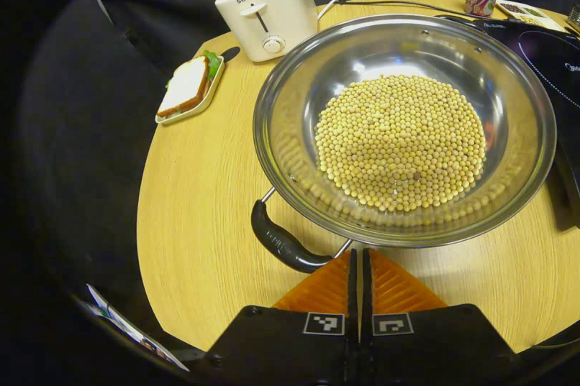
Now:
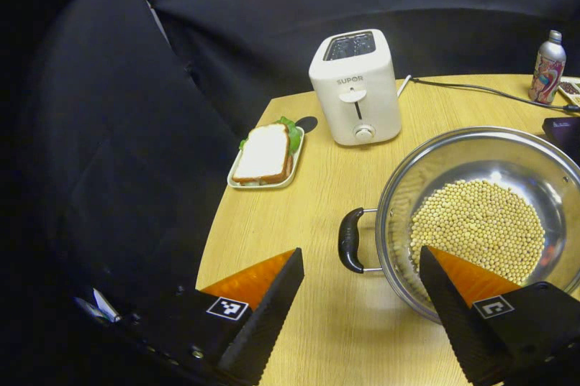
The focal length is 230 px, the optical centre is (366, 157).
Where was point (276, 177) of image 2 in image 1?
[192, 102]
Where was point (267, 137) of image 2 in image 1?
[188, 70]
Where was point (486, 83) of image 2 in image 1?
[416, 0]
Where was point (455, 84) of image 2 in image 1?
[382, 1]
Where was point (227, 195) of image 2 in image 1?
[157, 133]
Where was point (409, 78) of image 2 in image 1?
[333, 2]
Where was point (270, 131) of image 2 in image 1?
[192, 64]
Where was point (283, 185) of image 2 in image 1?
[200, 108]
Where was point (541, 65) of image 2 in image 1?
out of view
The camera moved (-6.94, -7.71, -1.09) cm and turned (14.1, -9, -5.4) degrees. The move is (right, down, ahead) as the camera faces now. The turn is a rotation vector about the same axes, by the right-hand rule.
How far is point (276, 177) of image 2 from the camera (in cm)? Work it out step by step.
In image 1: (192, 102)
Lens distortion: too large to triangulate
Depth by eye ≈ 32.9 cm
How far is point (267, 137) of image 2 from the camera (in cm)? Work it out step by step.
In image 1: (188, 70)
Lens distortion: too large to triangulate
Depth by eye ≈ 38.1 cm
